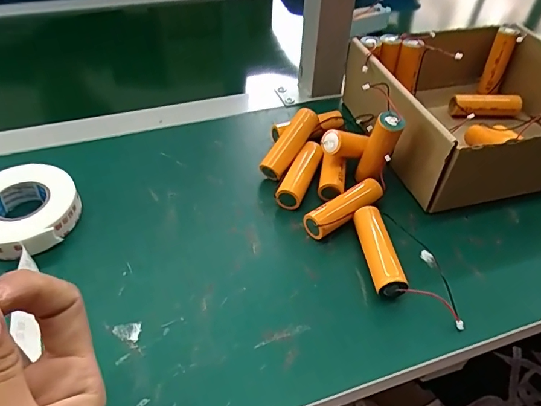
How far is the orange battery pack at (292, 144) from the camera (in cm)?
39.2
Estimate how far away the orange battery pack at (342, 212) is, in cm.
35.0
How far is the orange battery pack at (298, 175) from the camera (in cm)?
38.0
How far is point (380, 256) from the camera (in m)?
0.310
